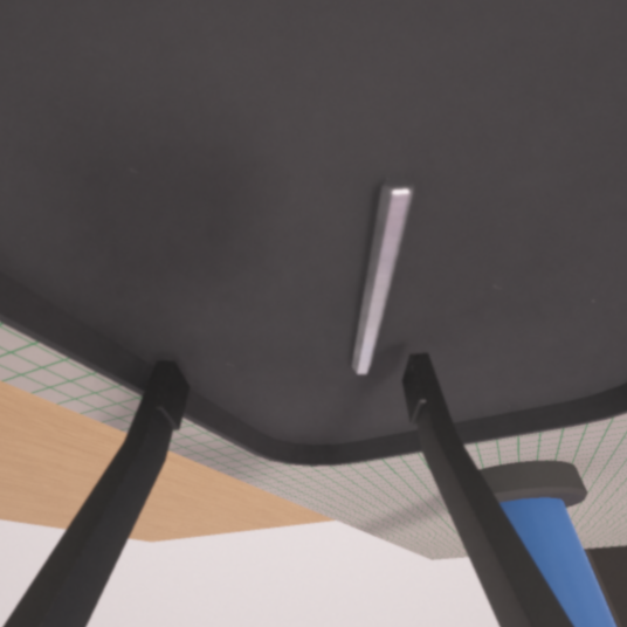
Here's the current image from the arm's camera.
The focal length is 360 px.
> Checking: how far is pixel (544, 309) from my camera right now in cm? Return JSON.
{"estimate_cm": 11.3}
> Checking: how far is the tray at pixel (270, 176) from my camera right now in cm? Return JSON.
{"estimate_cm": 7.4}
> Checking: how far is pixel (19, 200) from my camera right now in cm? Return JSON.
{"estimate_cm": 7.7}
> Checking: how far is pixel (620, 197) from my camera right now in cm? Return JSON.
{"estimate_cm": 8.1}
